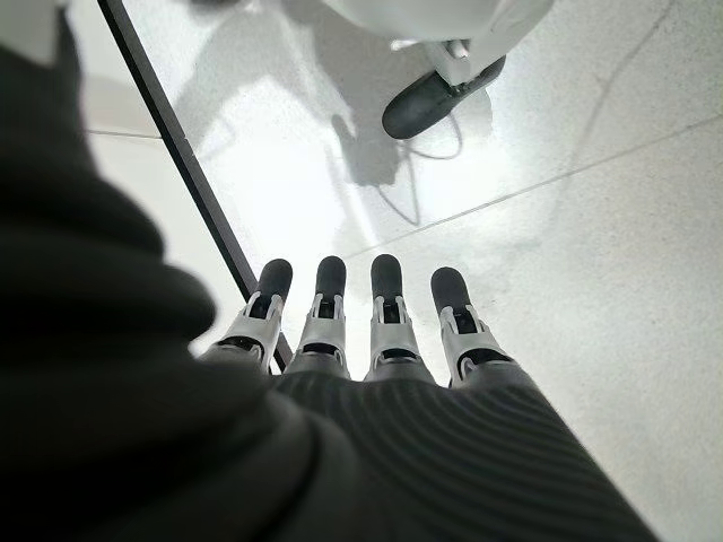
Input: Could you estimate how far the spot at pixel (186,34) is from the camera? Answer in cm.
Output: approx. 55.2 cm
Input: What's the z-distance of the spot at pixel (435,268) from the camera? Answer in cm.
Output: approx. 58.0 cm
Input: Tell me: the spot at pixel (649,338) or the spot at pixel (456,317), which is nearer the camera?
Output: the spot at pixel (456,317)
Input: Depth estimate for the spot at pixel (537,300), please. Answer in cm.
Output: approx. 55.1 cm
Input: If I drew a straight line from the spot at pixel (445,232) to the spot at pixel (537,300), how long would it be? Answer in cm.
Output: approx. 18.5 cm
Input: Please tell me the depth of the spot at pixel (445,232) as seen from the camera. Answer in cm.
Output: approx. 56.0 cm
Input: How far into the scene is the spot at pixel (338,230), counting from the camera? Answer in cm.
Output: approx. 59.7 cm
